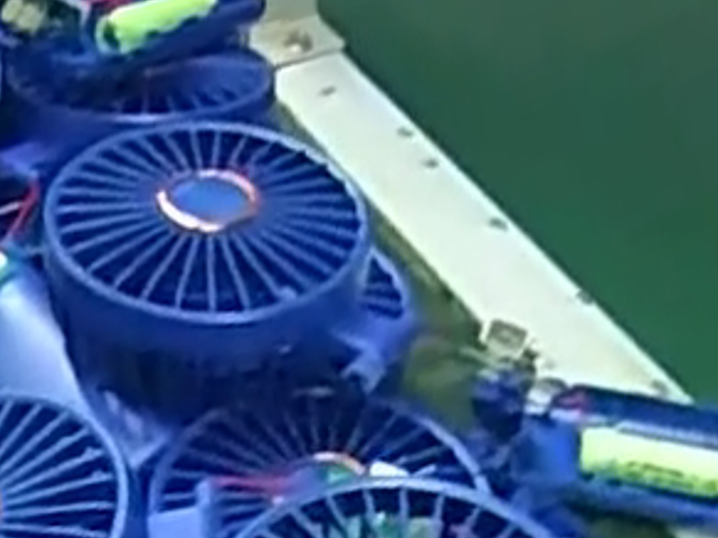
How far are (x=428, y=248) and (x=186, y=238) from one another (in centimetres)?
18.8

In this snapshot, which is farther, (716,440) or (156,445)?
(716,440)

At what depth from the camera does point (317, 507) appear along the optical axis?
36.2cm

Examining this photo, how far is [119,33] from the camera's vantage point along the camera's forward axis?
50.3 cm

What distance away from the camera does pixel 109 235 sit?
0.431 meters

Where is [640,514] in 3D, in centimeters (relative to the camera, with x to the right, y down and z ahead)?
(8.3, 7.3, 48.9)

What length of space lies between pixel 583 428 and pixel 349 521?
6.31 inches

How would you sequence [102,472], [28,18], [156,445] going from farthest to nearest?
[28,18] > [156,445] > [102,472]

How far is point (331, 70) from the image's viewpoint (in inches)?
26.45

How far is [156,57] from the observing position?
0.506 meters

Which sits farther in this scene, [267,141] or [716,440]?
[716,440]

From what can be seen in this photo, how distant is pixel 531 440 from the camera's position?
19.90 inches

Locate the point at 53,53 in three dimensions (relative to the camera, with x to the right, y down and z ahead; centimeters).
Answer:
(-9.3, -6.6, 48.4)

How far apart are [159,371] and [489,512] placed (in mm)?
120

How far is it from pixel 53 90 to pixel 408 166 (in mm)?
180

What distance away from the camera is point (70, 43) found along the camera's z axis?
0.483 metres

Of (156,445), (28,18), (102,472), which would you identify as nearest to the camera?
(102,472)

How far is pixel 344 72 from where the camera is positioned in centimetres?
67.2

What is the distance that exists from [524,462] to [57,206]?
0.539 ft

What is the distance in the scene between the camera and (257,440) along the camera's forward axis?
0.422m

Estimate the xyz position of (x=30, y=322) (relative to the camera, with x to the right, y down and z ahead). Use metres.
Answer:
(-0.093, 0.015, 0.454)

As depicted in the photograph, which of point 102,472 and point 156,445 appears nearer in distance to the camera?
point 102,472

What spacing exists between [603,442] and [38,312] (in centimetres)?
17.6
